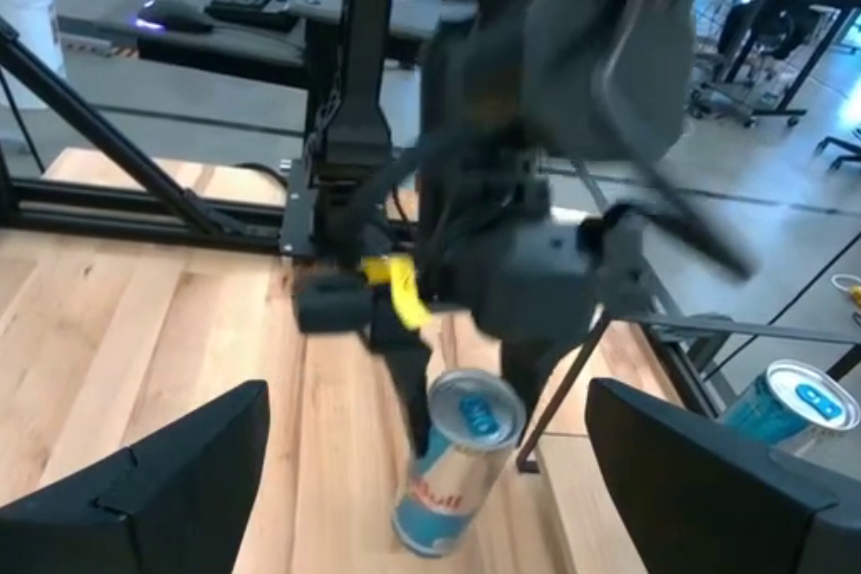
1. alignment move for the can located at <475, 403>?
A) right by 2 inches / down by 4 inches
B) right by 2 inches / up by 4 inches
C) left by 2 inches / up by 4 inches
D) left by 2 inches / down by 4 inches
A) right by 2 inches / down by 4 inches
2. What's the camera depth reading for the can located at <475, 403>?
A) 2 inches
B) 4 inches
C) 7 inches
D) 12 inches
D) 12 inches
